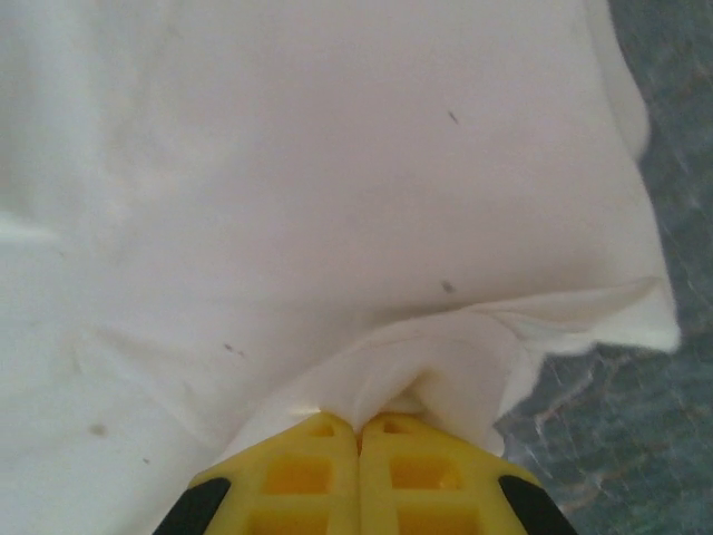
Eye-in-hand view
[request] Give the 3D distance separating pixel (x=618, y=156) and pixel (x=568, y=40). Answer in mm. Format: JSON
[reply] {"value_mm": 40}
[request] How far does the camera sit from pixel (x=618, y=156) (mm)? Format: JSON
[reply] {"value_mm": 137}
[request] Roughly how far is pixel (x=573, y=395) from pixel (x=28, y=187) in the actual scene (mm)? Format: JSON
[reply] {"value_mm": 219}
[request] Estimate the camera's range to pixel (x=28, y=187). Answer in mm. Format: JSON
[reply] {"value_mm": 145}
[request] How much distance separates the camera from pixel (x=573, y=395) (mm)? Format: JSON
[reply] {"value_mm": 181}
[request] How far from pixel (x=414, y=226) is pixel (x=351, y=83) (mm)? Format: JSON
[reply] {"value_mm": 50}
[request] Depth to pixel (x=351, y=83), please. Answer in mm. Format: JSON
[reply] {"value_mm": 129}
